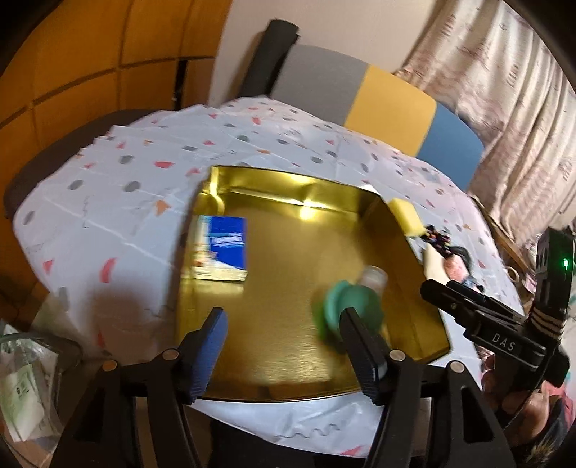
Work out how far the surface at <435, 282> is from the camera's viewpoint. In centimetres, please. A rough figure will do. 15 centimetres
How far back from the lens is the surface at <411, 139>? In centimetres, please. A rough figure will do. 82 centimetres
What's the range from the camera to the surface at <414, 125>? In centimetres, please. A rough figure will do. 78 centimetres
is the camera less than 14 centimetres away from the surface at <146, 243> no
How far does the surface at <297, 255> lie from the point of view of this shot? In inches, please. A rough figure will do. 11 inches
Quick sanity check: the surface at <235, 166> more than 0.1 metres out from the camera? yes
